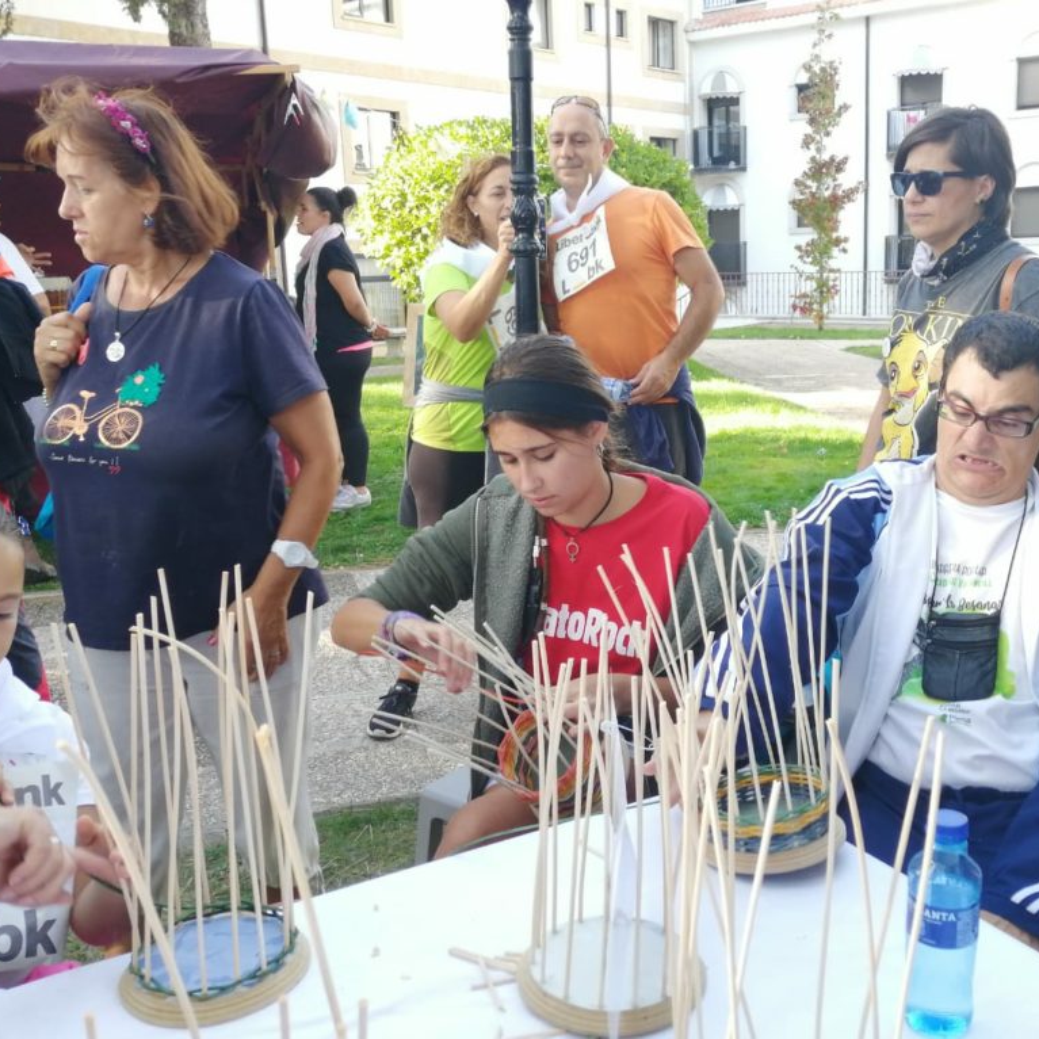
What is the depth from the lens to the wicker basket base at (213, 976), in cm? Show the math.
Edges: (120, 995), (306, 944)
Real size across the view ≈ 19.9 cm
Size in pixels = √((306 - 120)² + (995 - 944)²) = 193 px
Focal length ≈ 1180 px
Depth = focal length · real size / size in pixels = 1180 · 19.9 / 193 = 121.7 cm
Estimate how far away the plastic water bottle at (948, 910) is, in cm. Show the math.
Edges: (948, 808), (938, 1038)
Real size across the view ≈ 23.8 cm
Size in pixels = √((948 - 938)² + (1038 - 808)²) = 230 px
Depth = focal length · real size / size in pixels = 1180 · 23.8 / 230 = 122.1 cm
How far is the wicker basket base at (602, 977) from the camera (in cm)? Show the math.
Edges: (513, 974), (671, 974)
Real size across the view ≈ 16.3 cm
Size in pixels = 671 - 513 = 158 px
Depth = focal length · real size / size in pixels = 1180 · 16.3 / 158 = 121.7 cm
